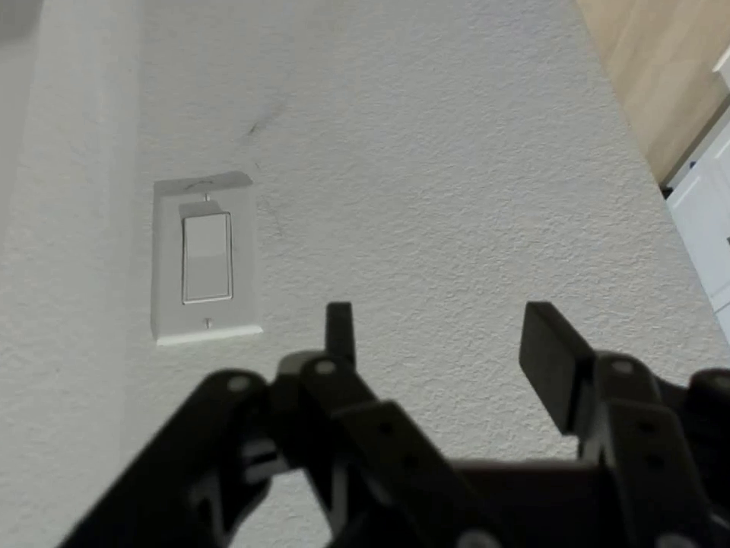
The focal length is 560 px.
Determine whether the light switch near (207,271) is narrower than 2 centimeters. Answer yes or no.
no
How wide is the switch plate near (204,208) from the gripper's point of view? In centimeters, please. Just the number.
7.0
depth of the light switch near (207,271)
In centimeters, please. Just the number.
37.2
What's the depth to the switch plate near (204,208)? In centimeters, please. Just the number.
39.4
